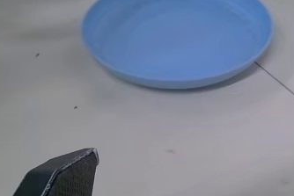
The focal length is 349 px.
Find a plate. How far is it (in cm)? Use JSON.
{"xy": [177, 30], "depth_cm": 38.8}
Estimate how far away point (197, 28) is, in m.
0.390
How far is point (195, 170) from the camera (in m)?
0.260
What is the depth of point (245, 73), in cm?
34.0
